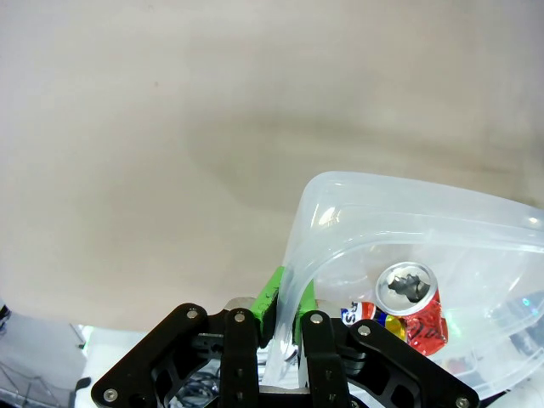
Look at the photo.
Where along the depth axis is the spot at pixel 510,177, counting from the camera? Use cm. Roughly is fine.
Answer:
Roughly 32 cm.
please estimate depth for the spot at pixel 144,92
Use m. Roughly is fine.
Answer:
That's 0.25 m.
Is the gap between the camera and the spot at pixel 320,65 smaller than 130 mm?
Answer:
nope
